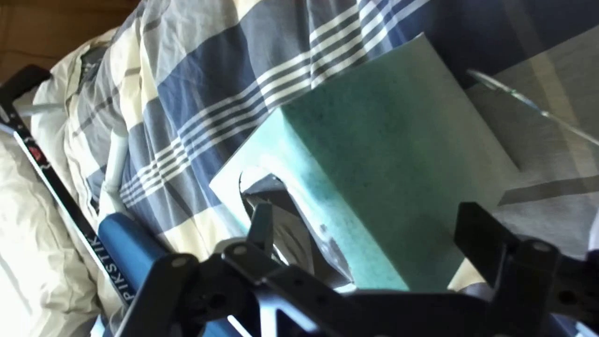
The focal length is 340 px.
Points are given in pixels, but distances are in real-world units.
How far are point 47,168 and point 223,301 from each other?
0.630m

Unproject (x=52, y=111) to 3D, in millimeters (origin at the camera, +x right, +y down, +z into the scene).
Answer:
(-519, -124, 714)

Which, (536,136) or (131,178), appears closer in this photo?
(536,136)

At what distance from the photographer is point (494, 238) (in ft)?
0.426

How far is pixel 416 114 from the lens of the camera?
17.6 centimetres

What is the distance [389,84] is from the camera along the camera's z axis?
0.172 m

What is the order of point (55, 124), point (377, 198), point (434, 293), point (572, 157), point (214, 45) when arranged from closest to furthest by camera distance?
1. point (434, 293)
2. point (377, 198)
3. point (572, 157)
4. point (214, 45)
5. point (55, 124)

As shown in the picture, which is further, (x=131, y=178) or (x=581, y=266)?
(x=131, y=178)

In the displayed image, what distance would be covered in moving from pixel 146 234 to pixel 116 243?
0.052 metres

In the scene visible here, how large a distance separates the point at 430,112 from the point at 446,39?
0.061 meters

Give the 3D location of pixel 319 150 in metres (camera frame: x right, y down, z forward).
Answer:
(0.007, -0.008, 0.139)

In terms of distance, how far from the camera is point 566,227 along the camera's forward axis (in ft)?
0.672

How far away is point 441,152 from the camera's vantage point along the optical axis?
0.579ft

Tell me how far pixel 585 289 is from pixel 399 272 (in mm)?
59

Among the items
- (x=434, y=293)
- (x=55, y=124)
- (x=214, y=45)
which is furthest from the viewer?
(x=55, y=124)

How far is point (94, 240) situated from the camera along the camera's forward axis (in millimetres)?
562

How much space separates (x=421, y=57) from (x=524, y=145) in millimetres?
81

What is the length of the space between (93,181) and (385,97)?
612mm

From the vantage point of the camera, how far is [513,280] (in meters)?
0.092

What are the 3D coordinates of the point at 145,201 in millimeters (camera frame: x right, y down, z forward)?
(-234, 46, 513)

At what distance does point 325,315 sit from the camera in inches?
3.08

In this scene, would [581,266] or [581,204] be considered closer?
[581,266]

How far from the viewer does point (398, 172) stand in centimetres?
15.6
